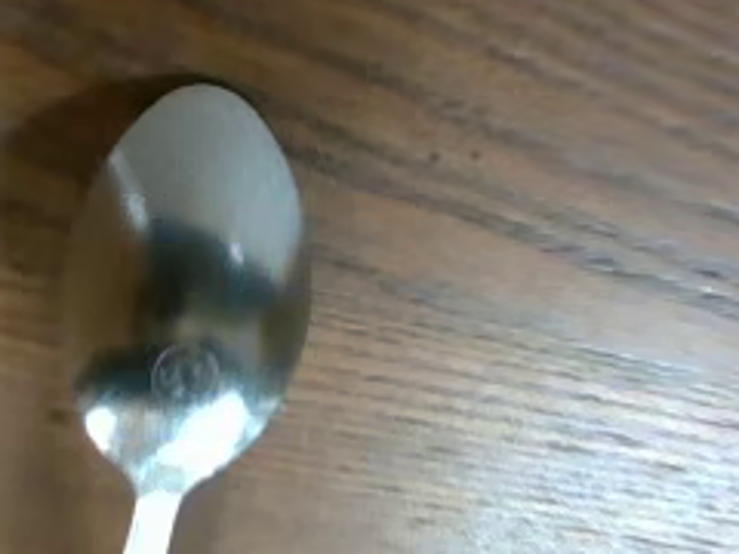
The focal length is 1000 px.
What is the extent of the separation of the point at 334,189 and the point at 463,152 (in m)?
0.01

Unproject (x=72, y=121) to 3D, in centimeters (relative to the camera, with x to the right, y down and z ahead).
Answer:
(-3.2, -1.7, 10.5)

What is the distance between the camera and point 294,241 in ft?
0.37

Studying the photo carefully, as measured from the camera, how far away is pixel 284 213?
0.367 feet

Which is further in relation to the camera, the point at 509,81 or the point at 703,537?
the point at 703,537

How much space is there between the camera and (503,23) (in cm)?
11.2

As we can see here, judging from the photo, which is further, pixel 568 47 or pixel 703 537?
pixel 703 537

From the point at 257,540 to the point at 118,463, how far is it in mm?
36

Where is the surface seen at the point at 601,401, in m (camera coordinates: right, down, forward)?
(0.030, 0.017, 0.138)

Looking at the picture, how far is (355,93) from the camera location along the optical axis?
11.1 centimetres

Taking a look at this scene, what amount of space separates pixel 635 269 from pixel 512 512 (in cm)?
3.9

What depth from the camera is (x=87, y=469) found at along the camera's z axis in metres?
0.12

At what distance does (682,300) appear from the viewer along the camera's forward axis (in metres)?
0.13

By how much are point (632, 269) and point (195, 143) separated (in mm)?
58

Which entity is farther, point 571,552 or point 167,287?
point 571,552

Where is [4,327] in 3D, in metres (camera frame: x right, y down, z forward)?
(-0.043, 0.006, 0.113)

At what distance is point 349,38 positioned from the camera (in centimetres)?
10.8

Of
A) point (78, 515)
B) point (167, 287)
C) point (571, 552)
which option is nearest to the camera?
point (167, 287)

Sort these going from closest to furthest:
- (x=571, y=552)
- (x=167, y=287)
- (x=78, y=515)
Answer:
(x=167, y=287) → (x=78, y=515) → (x=571, y=552)

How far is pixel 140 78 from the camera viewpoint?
10.5cm

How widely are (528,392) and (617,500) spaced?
0.03m

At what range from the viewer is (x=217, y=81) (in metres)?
0.11
